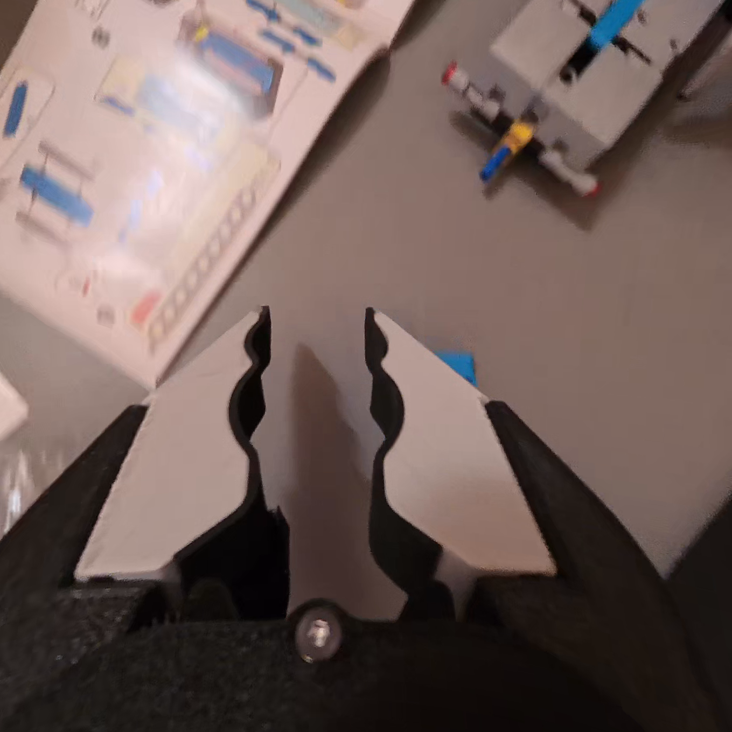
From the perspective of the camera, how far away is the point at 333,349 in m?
0.183

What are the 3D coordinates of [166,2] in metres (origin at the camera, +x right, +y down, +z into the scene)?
(-0.082, -0.148, 0.164)

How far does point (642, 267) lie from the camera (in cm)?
20.7

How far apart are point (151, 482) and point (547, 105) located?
0.183 m

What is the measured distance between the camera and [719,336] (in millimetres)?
209

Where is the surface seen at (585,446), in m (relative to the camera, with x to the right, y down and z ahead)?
(0.090, 0.034, 0.196)

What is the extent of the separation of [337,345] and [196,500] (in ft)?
0.388

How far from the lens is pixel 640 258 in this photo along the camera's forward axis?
20.7cm

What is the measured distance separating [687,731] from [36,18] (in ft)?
0.891

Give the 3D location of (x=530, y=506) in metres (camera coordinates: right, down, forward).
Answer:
(0.026, 0.023, 0.075)

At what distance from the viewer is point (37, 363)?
16.3 centimetres

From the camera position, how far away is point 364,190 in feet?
0.623

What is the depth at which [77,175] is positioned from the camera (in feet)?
0.543

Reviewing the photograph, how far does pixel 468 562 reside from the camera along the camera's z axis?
66mm

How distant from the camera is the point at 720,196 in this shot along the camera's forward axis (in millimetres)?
215
